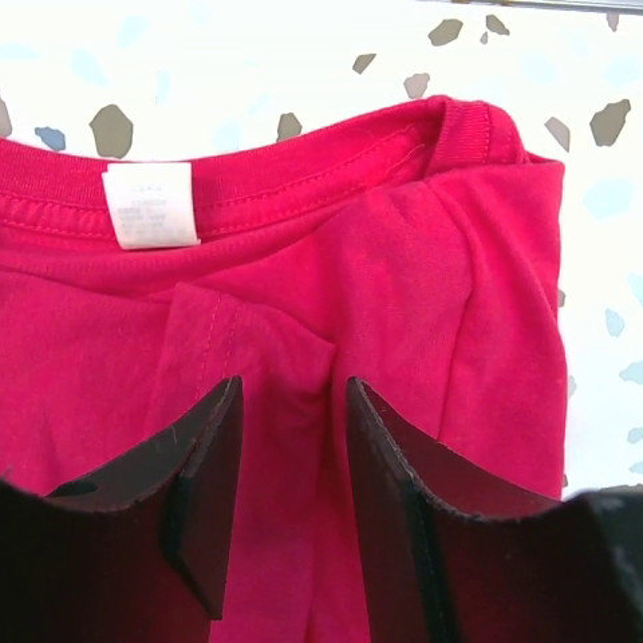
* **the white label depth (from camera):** 16 centimeters
